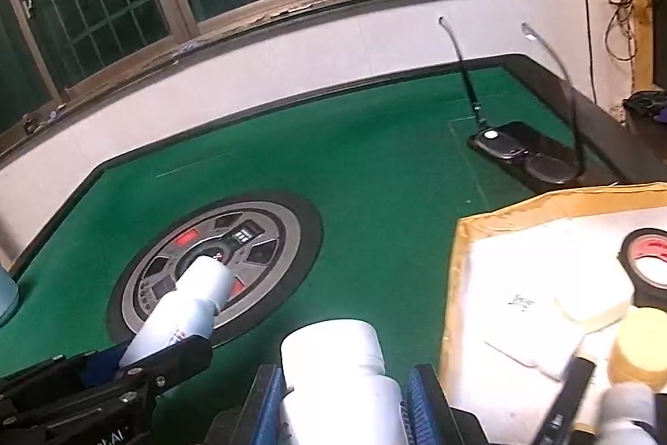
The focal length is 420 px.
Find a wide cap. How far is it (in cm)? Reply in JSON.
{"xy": [333, 354], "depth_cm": 11.6}
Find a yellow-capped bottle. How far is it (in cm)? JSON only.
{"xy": [646, 343], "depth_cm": 16.1}
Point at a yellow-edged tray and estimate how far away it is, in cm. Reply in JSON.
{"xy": [456, 303], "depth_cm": 22.5}
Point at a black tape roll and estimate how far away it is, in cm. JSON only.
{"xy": [659, 265], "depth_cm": 20.5}
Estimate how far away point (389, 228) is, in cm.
34.5
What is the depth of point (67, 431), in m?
0.111
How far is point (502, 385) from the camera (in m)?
0.207
